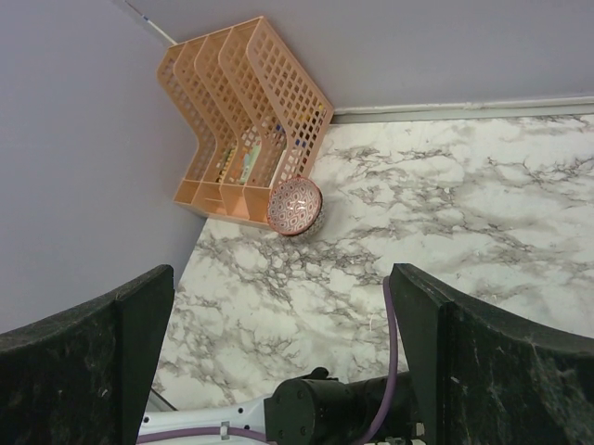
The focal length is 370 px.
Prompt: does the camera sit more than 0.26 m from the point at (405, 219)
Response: Yep.

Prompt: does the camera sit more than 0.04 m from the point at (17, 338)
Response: Yep.

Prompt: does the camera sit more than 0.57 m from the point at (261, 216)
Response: Yep.

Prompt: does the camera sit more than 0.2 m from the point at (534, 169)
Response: Yep.

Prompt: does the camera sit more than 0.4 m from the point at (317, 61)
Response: Yep.

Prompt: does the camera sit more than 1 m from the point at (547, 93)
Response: Nope.

